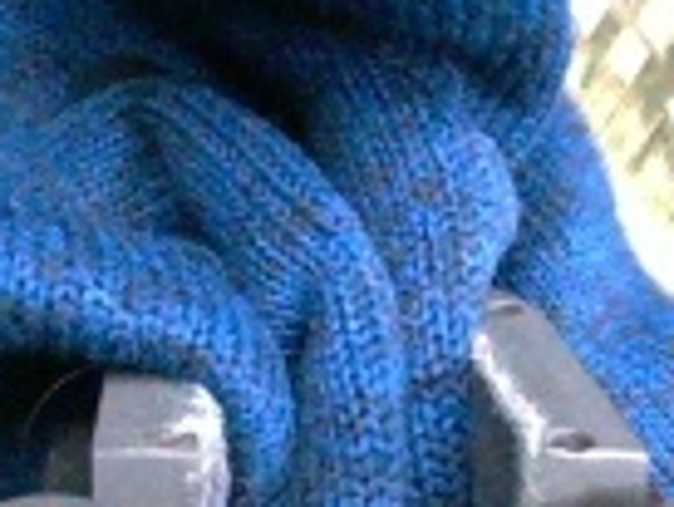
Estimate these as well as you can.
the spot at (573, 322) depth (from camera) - 0.111 metres
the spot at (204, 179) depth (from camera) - 0.093 metres
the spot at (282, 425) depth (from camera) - 0.088 metres
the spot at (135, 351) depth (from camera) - 0.084 metres
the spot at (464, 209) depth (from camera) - 0.096 metres
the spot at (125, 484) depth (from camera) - 0.076 metres
